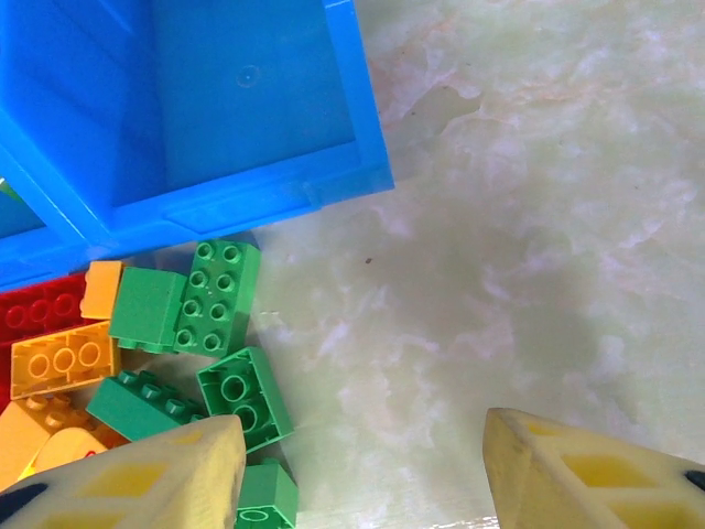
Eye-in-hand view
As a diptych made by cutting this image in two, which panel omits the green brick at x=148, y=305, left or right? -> Right.
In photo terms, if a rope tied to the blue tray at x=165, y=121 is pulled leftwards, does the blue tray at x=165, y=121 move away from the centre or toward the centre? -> Away from the centre.
